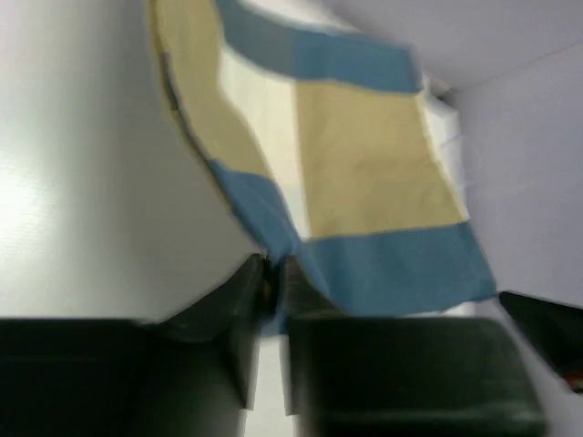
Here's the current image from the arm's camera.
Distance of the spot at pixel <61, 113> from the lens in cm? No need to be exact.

about 30 cm

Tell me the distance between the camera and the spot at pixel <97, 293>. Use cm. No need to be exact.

about 30 cm

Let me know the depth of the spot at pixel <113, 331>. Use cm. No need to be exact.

about 3 cm

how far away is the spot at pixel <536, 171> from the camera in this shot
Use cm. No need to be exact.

about 68 cm

